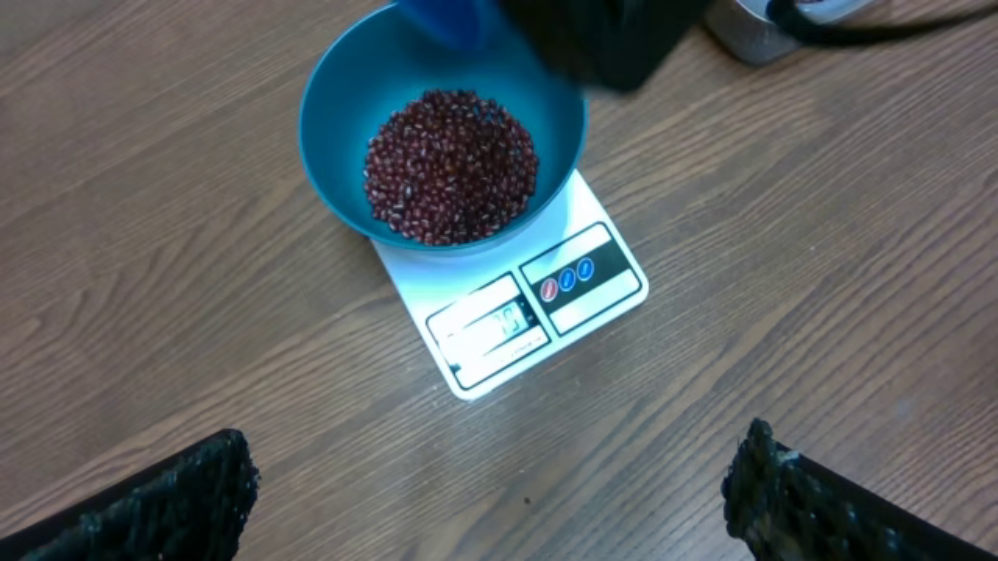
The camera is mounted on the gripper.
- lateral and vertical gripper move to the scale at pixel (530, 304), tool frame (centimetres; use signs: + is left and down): (-2.0, 9.2)
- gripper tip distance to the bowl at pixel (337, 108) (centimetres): 28.6
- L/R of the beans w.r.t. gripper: left
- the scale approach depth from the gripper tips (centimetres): 23.0
